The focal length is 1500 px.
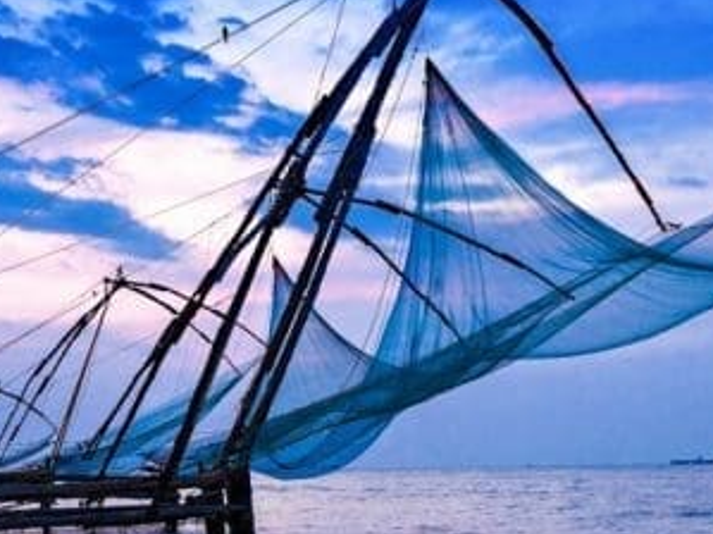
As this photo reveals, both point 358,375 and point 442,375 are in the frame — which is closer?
point 442,375

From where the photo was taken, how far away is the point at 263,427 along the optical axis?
45.0ft

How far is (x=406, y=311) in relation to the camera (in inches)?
461

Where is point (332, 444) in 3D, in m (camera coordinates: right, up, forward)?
(-0.24, -1.81, 15.24)

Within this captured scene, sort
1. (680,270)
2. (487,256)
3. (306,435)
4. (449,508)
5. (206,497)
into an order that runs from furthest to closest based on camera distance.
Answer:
(449,508) → (206,497) → (306,435) → (487,256) → (680,270)

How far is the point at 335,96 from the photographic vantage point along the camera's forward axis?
11.0 meters

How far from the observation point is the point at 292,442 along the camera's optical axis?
1437cm

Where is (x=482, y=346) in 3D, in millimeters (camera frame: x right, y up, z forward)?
(876, -556, 10482)

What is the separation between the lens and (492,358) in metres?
10.7

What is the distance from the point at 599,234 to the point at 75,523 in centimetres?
648

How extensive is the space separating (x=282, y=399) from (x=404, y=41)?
746 centimetres

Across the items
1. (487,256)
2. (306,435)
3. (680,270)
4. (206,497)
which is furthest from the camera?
(206,497)

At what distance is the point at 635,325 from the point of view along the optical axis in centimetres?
1035

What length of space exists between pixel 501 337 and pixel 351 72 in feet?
7.26

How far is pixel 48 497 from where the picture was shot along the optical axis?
13.8 m

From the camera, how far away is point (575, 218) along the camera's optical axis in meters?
9.94

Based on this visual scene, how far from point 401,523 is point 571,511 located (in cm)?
1342

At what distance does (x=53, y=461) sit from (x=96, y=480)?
13.7ft

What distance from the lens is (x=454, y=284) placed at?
11.2 m

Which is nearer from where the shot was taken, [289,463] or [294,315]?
[294,315]

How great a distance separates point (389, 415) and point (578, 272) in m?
3.14

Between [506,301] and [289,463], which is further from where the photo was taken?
[289,463]

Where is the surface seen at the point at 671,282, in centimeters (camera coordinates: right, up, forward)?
(197, -10, 953)
